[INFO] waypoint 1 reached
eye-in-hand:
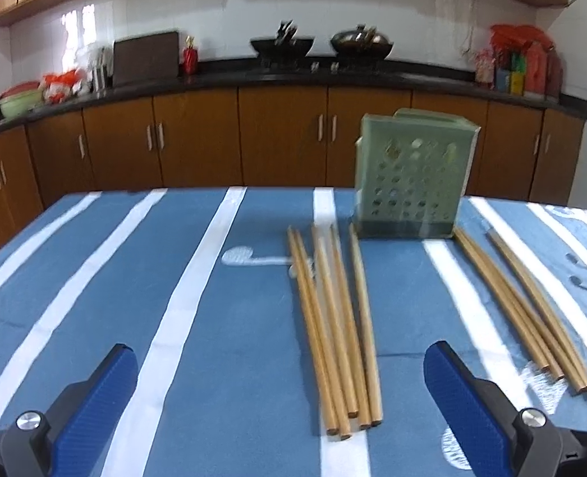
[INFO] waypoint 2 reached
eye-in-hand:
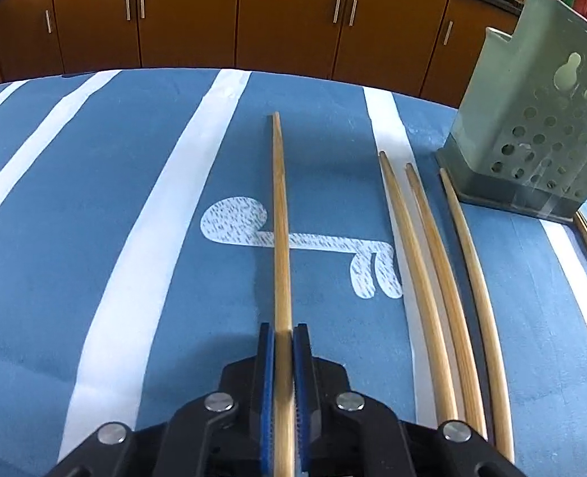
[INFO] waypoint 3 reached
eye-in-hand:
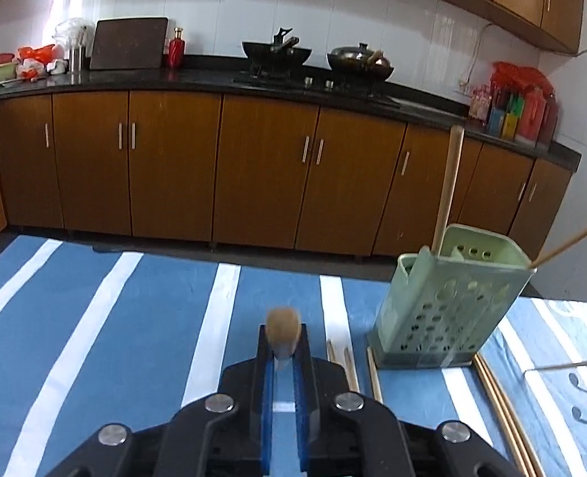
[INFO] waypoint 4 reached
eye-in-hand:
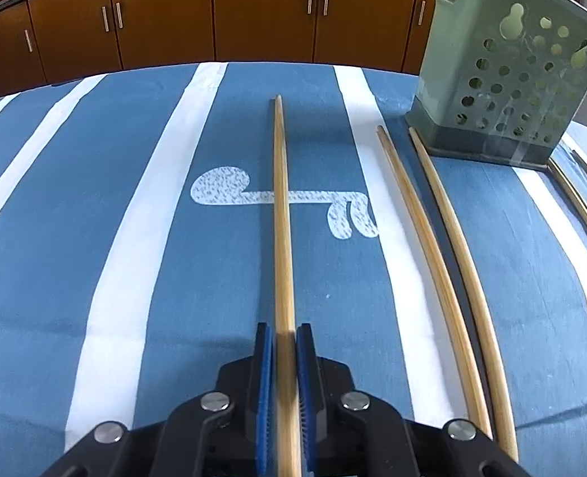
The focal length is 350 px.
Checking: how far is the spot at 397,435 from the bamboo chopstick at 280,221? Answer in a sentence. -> The segment joining the spot at 397,435 and the bamboo chopstick at 280,221 has a length of 0.12 meters.
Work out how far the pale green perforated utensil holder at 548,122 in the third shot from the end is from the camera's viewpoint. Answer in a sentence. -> The picture puts the pale green perforated utensil holder at 548,122 in the third shot from the end at a depth of 0.16 meters.
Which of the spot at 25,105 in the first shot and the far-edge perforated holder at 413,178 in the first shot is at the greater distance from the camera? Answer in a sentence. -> Between the spot at 25,105 in the first shot and the far-edge perforated holder at 413,178 in the first shot, the object deeper in the scene is the spot at 25,105 in the first shot.
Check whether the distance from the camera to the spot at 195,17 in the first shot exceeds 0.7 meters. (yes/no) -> yes
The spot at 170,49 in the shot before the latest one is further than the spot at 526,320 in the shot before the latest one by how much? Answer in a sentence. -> The spot at 170,49 in the shot before the latest one sits deeper in the scene than the spot at 526,320 in the shot before the latest one, by 1.08 meters.
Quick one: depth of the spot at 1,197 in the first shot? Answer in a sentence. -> Looking through the camera, the spot at 1,197 in the first shot is about 1.22 meters away.
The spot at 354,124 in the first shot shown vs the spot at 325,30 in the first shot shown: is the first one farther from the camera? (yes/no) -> no
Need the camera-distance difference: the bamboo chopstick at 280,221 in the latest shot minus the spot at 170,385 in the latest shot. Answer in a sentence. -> Along the optical axis, the bamboo chopstick at 280,221 in the latest shot lies beyond the spot at 170,385 in the latest shot by 0.05 meters.
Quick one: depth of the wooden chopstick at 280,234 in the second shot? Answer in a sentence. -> The wooden chopstick at 280,234 in the second shot is at a depth of 0.16 meters.
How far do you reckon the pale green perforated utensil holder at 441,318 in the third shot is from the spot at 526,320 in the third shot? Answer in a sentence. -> The 3D distance between the pale green perforated utensil holder at 441,318 in the third shot and the spot at 526,320 in the third shot comes to 0.28 meters.
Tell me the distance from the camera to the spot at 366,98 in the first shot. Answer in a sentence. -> Looking through the camera, the spot at 366,98 in the first shot is about 1.41 meters away.
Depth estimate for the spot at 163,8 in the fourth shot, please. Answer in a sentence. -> Seen from the camera, the spot at 163,8 in the fourth shot lies at a depth of 1.01 meters.
